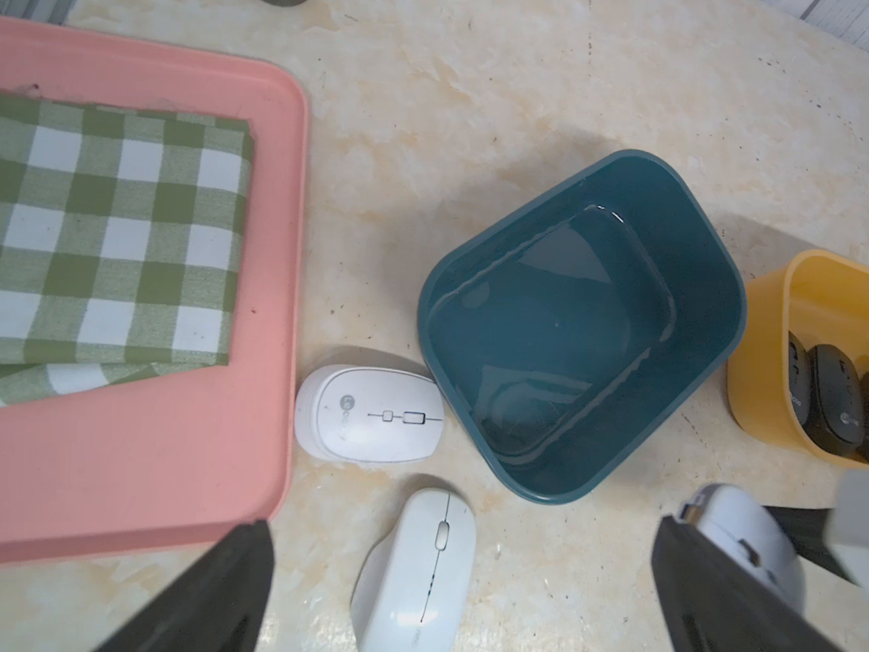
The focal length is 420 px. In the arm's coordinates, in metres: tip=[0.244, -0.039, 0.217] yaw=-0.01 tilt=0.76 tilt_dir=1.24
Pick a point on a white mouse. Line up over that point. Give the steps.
White mouse: at (413, 582)
Spot straight below the gripper: (366, 451)
Offset right in the picture ≈ 0.031 m
Offset up in the picture ≈ -0.072 m
Picture right, in the arm's axes = (cos(yaw), sin(yaw)) = (cos(-0.01), sin(-0.01)) = (1.000, -0.010)
Picture up, in the arm's axes = (-sin(yaw), cos(yaw)) = (0.010, 1.000)
Move = offset right × picture right + offset up × picture up = 0.031 × (1.000, -0.010) + (-0.072) × (0.010, 1.000) = (0.030, -0.072) m
Target = tip + move = (0.244, -0.039) + (0.030, -0.072) = (0.274, -0.111) m
Distance to move = √(0.030² + (-0.072)²) = 0.078 m
Lined up before the move (within 0.02 m)? 0.078 ≥ 0.02, so no
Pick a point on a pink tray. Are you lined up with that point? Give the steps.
Pink tray: at (142, 465)
Spot straight below the gripper: (366, 451)
Offset right in the picture ≈ -0.130 m
Offset up in the picture ≈ -0.006 m
Picture right, in the arm's axes = (cos(yaw), sin(yaw)) = (cos(-0.01), sin(-0.01)) = (1.000, -0.010)
Picture up, in the arm's axes = (-sin(yaw), cos(yaw)) = (0.010, 1.000)
Move = offset right × picture right + offset up × picture up = -0.130 × (1.000, -0.010) + (-0.006) × (0.010, 1.000) = (-0.130, -0.005) m
Target = tip + move = (0.244, -0.039) + (-0.130, -0.005) = (0.114, -0.044) m
Distance to move = √((-0.130)² + (-0.005)²) = 0.130 m
Lined up (within 0.02 m)? 0.130 ≥ 0.02, so no
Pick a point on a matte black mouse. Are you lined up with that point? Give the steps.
Matte black mouse: at (834, 426)
Spot straight below the gripper: (366, 451)
Offset right in the picture ≈ 0.395 m
Offset up in the picture ≈ 0.008 m
Picture right, in the arm's axes = (cos(yaw), sin(yaw)) = (cos(-0.01), sin(-0.01)) = (1.000, -0.010)
Picture up, in the arm's axes = (-sin(yaw), cos(yaw)) = (0.010, 1.000)
Move = offset right × picture right + offset up × picture up = 0.395 × (1.000, -0.010) + 0.008 × (0.010, 1.000) = (0.395, 0.004) m
Target = tip + move = (0.244, -0.039) + (0.395, 0.004) = (0.639, -0.035) m
Distance to move = √(0.395² + 0.004²) = 0.395 m
Lined up (within 0.02 m)? 0.395 ≥ 0.02, so no
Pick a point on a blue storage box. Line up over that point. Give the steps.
Blue storage box: at (584, 311)
Spot straight below the gripper: (366, 451)
Offset right in the picture ≈ 0.178 m
Offset up in the picture ≈ 0.096 m
Picture right, in the arm's axes = (cos(yaw), sin(yaw)) = (cos(-0.01), sin(-0.01)) = (1.000, -0.010)
Picture up, in the arm's axes = (-sin(yaw), cos(yaw)) = (0.010, 1.000)
Move = offset right × picture right + offset up × picture up = 0.178 × (1.000, -0.010) + 0.096 × (0.010, 1.000) = (0.179, 0.094) m
Target = tip + move = (0.244, -0.039) + (0.179, 0.094) = (0.423, 0.055) m
Distance to move = √(0.179² + 0.094²) = 0.202 m
Lined up before the move (within 0.02 m)? 0.202 ≥ 0.02, so no
